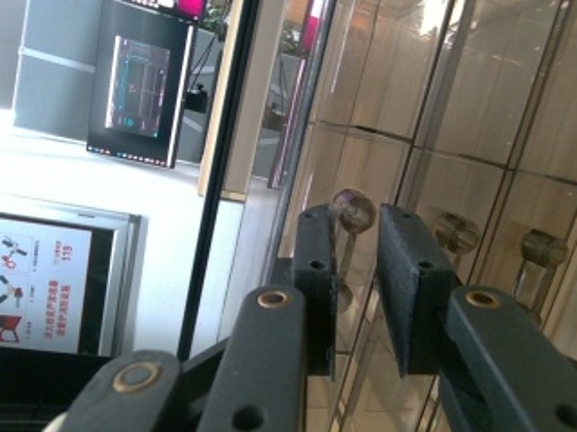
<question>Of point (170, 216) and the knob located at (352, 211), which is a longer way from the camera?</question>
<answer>point (170, 216)</answer>
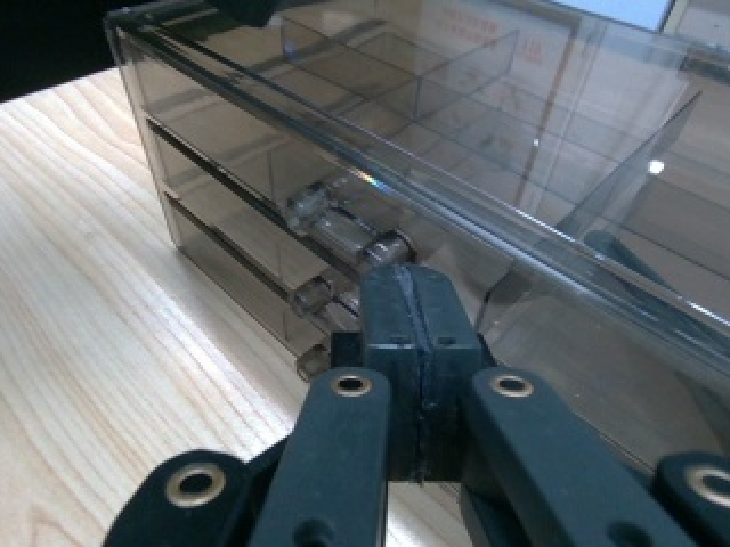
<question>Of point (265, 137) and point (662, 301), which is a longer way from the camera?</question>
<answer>point (265, 137)</answer>
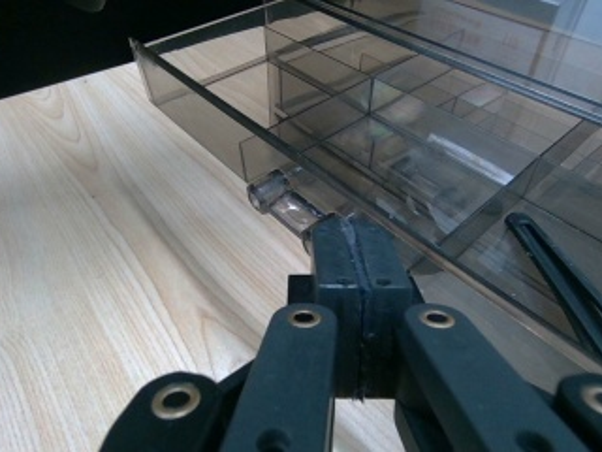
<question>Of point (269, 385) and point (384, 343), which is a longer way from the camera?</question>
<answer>point (384, 343)</answer>
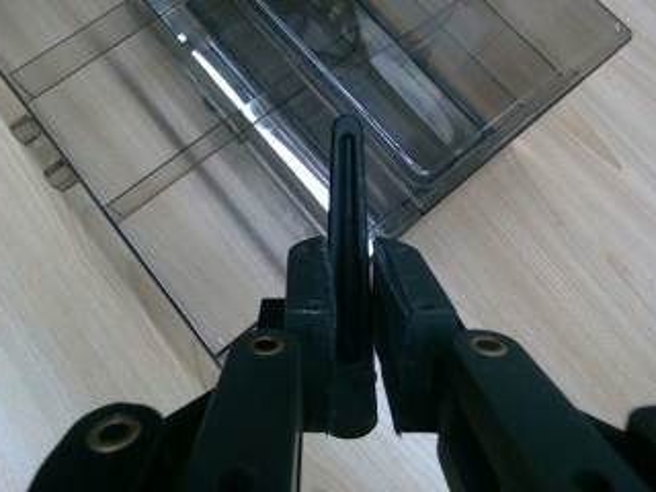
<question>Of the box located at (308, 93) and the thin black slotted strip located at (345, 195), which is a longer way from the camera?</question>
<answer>the box</answer>
